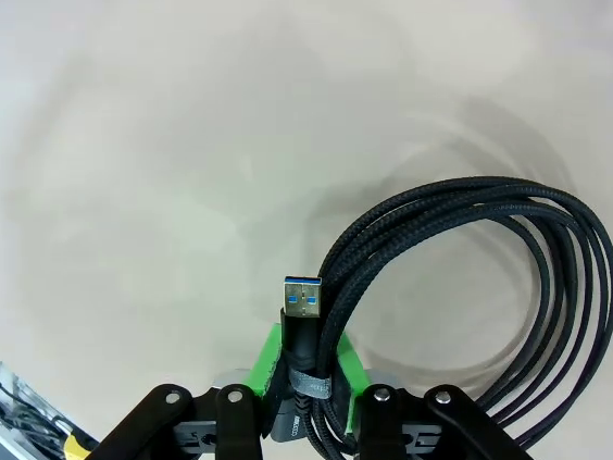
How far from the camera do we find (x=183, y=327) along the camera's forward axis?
0.690 ft

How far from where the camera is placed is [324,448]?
0.154 m

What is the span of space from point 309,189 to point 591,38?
15.2cm

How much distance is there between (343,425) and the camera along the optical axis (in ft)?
0.392

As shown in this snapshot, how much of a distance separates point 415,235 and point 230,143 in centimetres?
9.5

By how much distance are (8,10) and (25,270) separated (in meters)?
0.178

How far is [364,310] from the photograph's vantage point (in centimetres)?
18.7

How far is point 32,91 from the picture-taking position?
0.183 m

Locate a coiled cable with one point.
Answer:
(511, 303)

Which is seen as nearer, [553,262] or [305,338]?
[305,338]

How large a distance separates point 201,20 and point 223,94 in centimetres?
3.8

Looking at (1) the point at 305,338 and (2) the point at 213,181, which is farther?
(2) the point at 213,181

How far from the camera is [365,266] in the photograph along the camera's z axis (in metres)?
0.124

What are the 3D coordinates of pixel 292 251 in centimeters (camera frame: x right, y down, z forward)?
(-0.6, 1.0, 18.4)

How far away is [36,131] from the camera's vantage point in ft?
0.623

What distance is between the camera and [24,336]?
248 millimetres

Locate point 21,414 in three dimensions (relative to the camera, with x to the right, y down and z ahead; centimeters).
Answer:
(-48.1, 30.6, 48.4)

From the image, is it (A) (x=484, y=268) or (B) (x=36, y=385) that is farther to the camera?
(B) (x=36, y=385)
